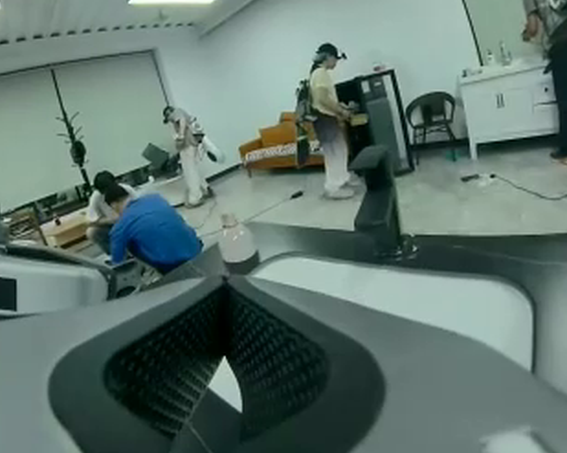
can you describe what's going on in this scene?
several people are busy in a bright room with white walls and a shiny pale floor, some standing and some crouched low on the left. there's an orange-brown sofa, a black chair and a white cabinet along the back. a dark gripper fills the front of the view, with a bottle just beyond it.

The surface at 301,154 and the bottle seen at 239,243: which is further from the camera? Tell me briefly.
The surface at 301,154, by depth.

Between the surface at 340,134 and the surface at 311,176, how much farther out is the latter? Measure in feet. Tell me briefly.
3.1 feet farther.

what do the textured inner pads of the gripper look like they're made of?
black rubber or soft plastic

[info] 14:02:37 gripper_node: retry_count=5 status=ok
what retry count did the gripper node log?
5

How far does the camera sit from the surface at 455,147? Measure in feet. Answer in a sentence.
I'd estimate 9.4 feet.

